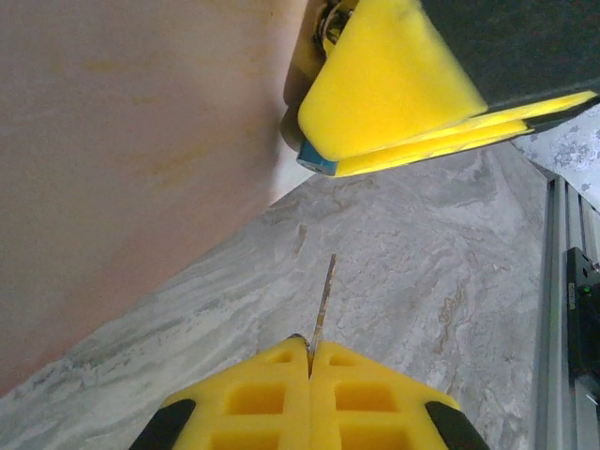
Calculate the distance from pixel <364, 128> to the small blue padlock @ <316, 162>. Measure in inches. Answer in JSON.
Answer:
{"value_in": 0.7}
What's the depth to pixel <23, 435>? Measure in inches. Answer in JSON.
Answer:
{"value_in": 4.7}
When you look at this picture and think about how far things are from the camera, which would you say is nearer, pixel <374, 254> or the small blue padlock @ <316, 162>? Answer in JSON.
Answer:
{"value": "small blue padlock @ <316, 162>"}
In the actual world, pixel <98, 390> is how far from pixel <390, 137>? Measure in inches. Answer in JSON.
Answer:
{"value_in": 5.4}
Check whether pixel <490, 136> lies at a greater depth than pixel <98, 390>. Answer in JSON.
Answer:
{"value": false}
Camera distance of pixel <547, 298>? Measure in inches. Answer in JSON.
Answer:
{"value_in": 13.8}
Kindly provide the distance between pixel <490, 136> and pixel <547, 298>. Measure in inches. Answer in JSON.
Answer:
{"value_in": 12.8}
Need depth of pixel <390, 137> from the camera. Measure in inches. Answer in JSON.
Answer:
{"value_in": 3.2}
